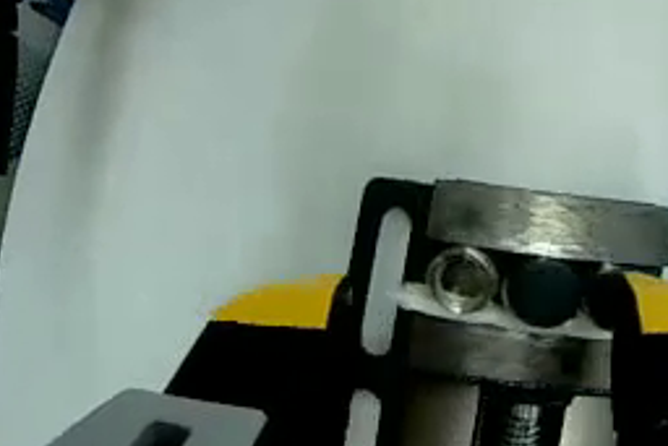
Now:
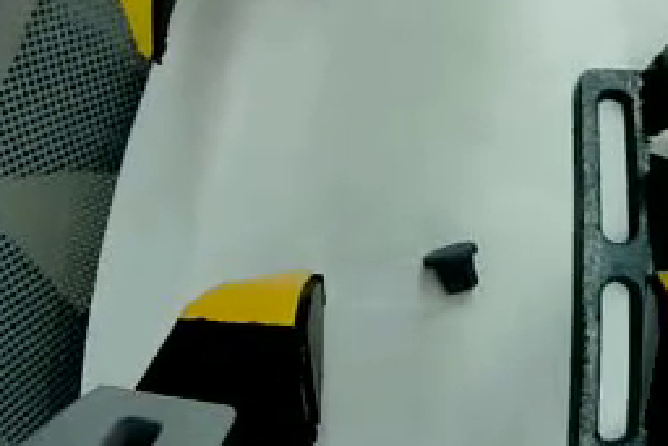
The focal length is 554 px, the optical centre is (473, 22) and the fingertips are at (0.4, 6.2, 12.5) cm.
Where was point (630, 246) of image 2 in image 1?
[384, 361]
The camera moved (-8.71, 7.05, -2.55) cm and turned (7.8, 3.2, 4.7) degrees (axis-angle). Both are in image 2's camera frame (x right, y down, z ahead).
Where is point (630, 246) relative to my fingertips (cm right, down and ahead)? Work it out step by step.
Same point in image 1: (384, 361)
Lens distortion: too large to triangulate
Depth by eye ~ 17.9 cm
Right of the camera ~ 5.5 cm
Down from the camera ~ 7.9 cm
Offset = (right, down, depth) - fingertips = (5.5, 7.9, 17.9) - (0.4, 6.2, 12.5) = (5.1, 1.7, 5.4) cm
Would closing now pinch that exact spot? no
